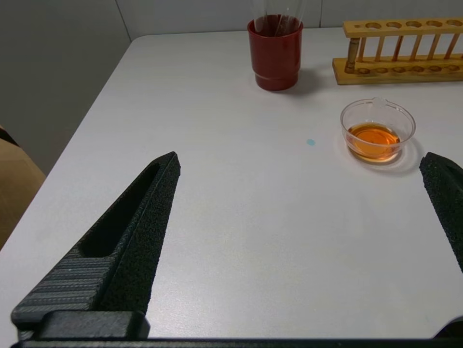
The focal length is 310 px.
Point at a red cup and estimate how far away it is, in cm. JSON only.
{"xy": [274, 50], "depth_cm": 44.0}
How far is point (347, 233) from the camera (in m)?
0.320
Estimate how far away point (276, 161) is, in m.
0.390
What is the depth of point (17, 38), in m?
0.657
